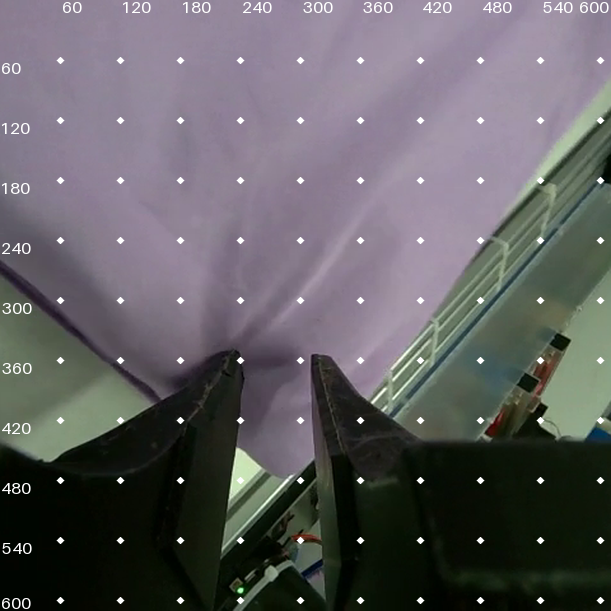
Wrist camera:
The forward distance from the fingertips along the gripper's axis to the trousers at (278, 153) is 4 centimetres.
